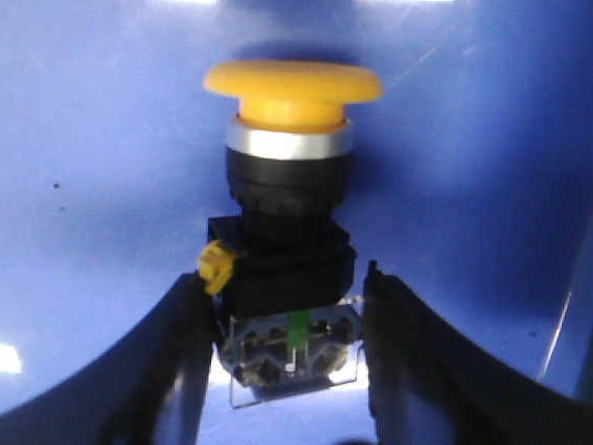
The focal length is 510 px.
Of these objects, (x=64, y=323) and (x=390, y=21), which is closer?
(x=390, y=21)

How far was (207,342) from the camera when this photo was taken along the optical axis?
116mm

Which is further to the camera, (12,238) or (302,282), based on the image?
(12,238)

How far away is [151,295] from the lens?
0.516 feet

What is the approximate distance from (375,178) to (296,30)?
4.4cm

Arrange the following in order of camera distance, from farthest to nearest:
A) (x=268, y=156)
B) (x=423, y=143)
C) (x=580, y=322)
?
(x=580, y=322)
(x=423, y=143)
(x=268, y=156)

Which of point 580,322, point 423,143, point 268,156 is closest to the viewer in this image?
point 268,156

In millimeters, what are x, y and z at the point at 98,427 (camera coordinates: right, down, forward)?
(-25, 25, 64)

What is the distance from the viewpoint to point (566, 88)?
0.127 metres

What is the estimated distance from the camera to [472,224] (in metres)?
0.144

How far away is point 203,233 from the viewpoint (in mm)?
147

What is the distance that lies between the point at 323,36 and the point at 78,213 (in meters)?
0.085

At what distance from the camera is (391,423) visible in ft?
0.345

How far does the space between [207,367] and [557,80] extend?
0.109 metres

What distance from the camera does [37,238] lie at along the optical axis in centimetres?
14.9

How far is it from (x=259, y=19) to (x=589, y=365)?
0.477 ft

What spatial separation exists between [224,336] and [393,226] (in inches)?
2.25

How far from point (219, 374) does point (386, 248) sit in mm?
71

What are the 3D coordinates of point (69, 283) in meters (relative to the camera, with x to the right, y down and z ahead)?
(-0.069, 0.018, 0.156)

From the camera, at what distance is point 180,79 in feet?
0.416

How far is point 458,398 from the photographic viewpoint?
2.96 inches

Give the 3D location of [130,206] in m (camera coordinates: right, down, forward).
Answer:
(-0.047, -0.005, 0.144)

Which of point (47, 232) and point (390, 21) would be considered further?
point (47, 232)
